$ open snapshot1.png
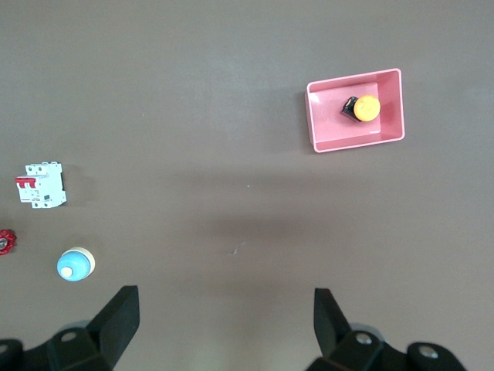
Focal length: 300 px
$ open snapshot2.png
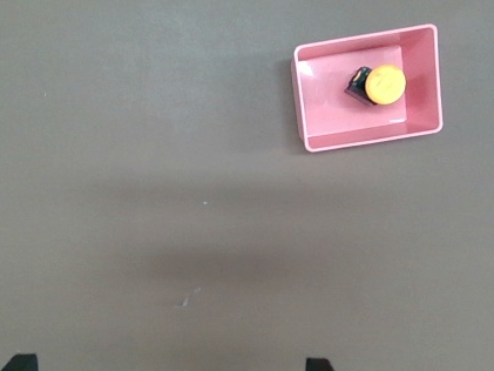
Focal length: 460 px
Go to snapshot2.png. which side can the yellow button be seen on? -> Right.
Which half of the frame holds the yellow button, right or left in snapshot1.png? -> Right.
